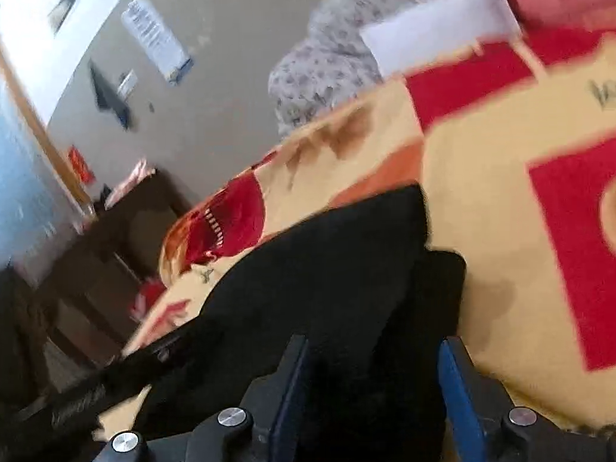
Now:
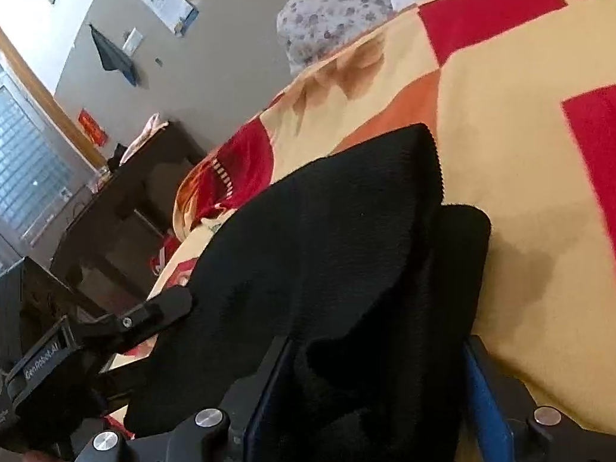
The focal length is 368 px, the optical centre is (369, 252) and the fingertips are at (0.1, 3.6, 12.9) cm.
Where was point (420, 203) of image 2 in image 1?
[408, 249]
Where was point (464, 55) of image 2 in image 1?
[444, 123]
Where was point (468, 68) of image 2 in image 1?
[448, 135]
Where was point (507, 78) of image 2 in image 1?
[481, 143]
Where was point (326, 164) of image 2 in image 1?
[326, 218]
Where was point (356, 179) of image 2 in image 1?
[355, 231]
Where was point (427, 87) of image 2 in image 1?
[412, 151]
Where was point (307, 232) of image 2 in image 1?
[309, 275]
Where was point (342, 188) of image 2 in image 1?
[342, 238]
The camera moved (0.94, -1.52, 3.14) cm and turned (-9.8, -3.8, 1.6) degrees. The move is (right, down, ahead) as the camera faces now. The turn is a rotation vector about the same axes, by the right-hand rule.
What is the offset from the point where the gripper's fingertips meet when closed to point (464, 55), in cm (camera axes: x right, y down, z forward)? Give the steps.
In image 1: (444, 123)
Lens distortion: too large to triangulate
Depth ≈ 25.2 cm
Right of the camera ≈ 7.4 cm
Down from the camera ≈ -15.4 cm
Offset = (right, down, depth) - fingertips = (7.4, -15.4, 25.2) - (0.1, 3.6, 12.9) = (7.3, -19.0, 12.3) cm
Between the fingers? no
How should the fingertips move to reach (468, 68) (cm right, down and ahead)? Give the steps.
In image 1: (448, 135)
Lens distortion: too large to triangulate
Depth ≈ 24.2 cm
Right of the camera ≈ 7.3 cm
Down from the camera ≈ -13.6 cm
Offset = (right, down, depth) - fingertips = (7.3, -13.6, 24.2) - (0.1, 3.6, 12.9) = (7.2, -17.2, 11.3) cm
Between the fingers? no
